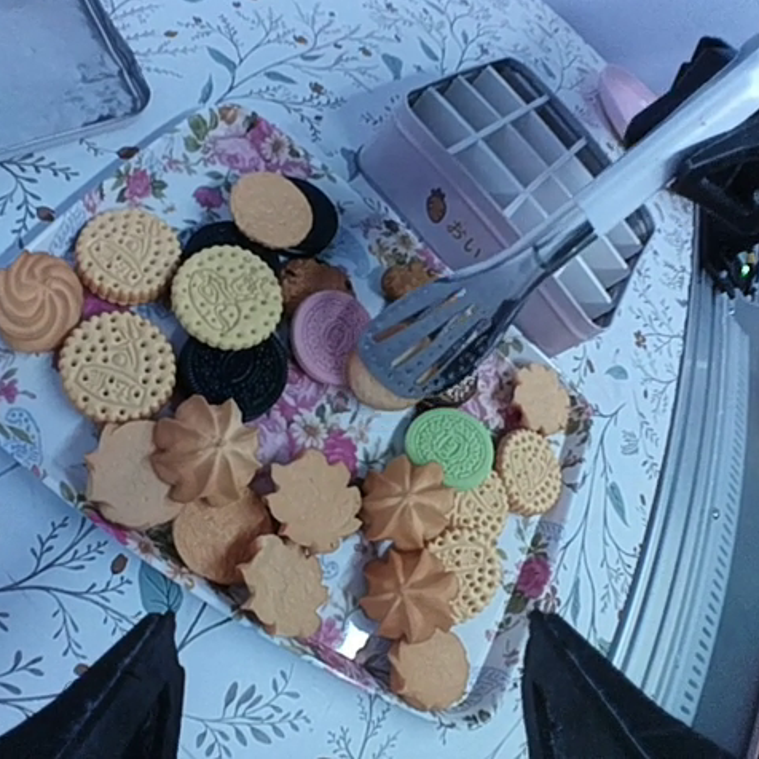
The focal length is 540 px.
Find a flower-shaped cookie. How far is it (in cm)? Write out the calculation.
Pixel: (204, 456)
Edge pixels: (155, 445), (255, 455)
Apparent span = √((255 − 155)² + (455 − 445)²) = 100 px
Actual span ≈ 3.8 cm
Distance from the camera = focal length × actual span ÷ apparent span = 540 × 3.8 ÷ 100 = 20.5 cm
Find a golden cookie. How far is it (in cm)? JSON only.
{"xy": [117, 361], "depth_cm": 20.1}
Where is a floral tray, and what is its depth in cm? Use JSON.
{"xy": [176, 177], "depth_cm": 25.5}
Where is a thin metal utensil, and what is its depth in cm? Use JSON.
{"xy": [428, 340], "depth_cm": 21.3}
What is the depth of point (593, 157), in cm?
38.0
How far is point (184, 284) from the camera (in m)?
0.214
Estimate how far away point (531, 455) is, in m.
0.284
